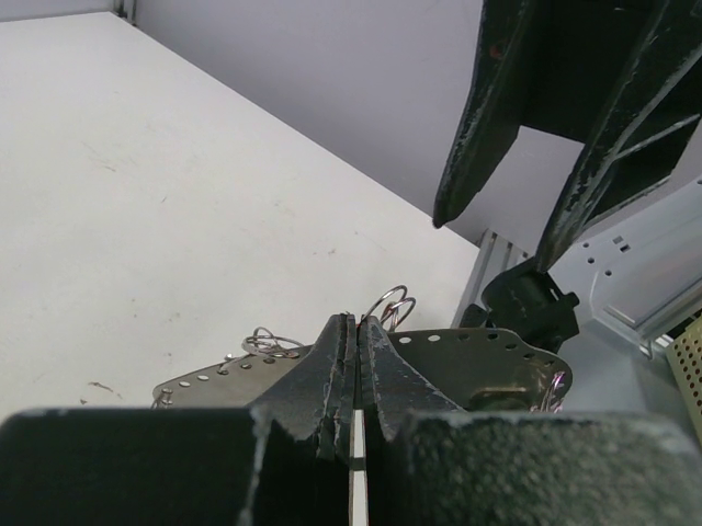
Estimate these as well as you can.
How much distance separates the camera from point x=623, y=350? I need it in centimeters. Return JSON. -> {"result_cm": 68.7}
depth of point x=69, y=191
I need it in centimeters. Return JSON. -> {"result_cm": 48.2}
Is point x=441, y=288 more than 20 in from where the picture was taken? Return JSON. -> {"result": true}
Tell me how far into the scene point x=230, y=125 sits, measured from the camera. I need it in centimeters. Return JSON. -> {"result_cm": 68.0}
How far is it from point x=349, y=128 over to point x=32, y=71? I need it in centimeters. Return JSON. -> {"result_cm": 43.2}
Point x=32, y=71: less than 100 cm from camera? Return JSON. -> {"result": true}
